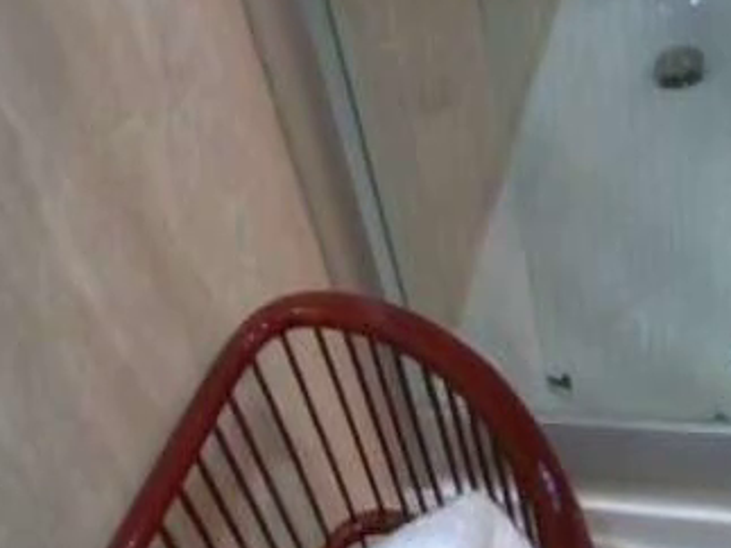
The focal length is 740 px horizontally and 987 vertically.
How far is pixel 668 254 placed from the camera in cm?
43.3

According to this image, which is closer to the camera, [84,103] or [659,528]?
[84,103]

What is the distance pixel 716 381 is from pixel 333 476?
25.2 centimetres

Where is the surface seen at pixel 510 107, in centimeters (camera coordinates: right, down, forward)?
(8.6, -7.2, 43.1)

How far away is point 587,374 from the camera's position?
0.490 m

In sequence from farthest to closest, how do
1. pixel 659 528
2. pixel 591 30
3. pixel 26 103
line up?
pixel 659 528 → pixel 591 30 → pixel 26 103

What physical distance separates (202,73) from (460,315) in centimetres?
21.0

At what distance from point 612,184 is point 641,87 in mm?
49

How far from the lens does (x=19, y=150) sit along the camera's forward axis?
0.310 meters

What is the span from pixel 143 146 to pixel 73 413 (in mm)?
100

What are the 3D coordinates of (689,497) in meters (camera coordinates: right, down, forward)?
(0.223, 0.115, 0.479)

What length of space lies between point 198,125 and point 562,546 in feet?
0.788

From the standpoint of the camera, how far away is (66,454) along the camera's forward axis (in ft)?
1.041

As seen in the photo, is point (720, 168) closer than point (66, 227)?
No

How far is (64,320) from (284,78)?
173mm

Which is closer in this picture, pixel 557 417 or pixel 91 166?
pixel 91 166

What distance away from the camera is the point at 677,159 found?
1.331ft

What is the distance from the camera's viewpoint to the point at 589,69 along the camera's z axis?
40.3 cm

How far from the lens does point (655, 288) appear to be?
445mm

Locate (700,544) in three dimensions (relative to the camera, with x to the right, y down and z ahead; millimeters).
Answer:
(233, 140, 480)

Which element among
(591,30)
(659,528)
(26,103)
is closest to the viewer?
(26,103)

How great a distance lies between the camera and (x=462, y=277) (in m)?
0.491

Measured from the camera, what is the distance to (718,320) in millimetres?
438
